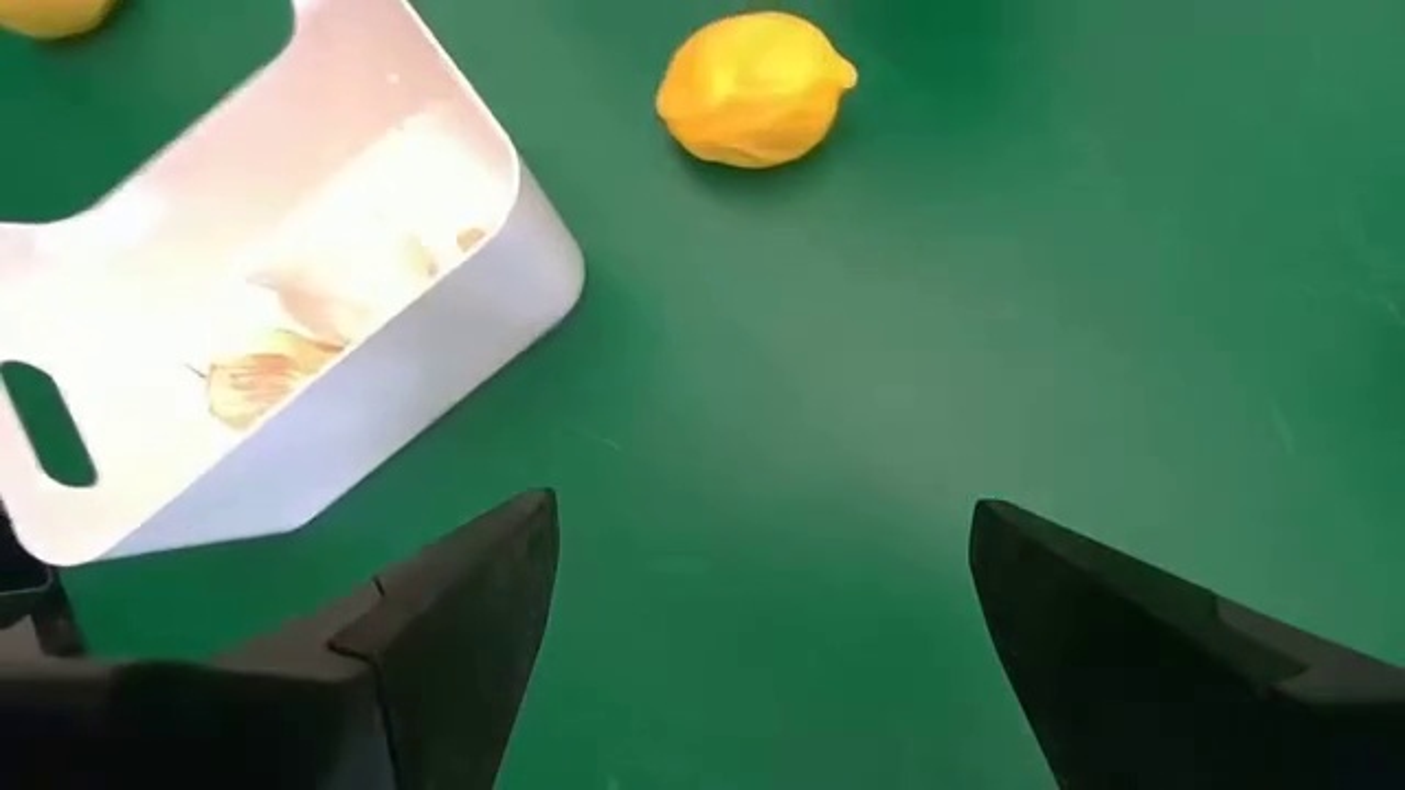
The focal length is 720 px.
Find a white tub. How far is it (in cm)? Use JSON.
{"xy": [347, 156], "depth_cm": 30.9}
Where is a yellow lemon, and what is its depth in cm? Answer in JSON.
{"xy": [758, 77], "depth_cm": 23.9}
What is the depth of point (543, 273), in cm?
24.4
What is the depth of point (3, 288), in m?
0.26
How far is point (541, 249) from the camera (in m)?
0.23
